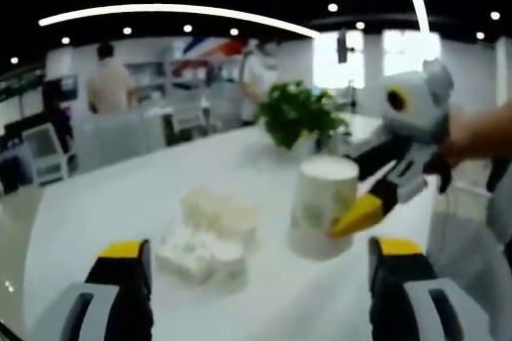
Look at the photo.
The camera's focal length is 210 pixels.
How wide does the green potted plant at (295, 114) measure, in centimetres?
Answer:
Approx. 30.5 centimetres.
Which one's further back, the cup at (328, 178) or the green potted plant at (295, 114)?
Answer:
The green potted plant.
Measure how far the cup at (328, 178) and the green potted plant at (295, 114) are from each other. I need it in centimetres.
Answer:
Approx. 61.2 centimetres.
